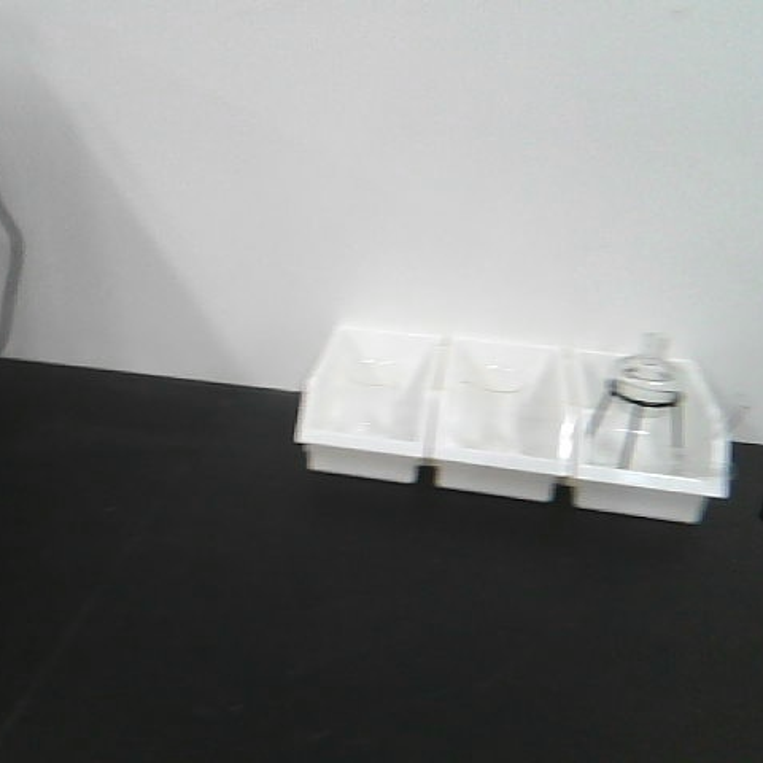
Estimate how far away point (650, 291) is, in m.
1.005
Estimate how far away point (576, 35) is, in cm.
91.1
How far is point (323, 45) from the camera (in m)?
0.985
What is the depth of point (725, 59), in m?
0.872
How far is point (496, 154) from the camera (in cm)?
98.5
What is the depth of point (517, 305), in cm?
104.8
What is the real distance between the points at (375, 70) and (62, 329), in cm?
62.7
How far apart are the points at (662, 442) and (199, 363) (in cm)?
66.6
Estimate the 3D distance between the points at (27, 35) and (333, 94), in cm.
44.4
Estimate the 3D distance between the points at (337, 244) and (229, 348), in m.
0.240
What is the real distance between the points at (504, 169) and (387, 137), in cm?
15.5
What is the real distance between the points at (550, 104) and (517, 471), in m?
0.446
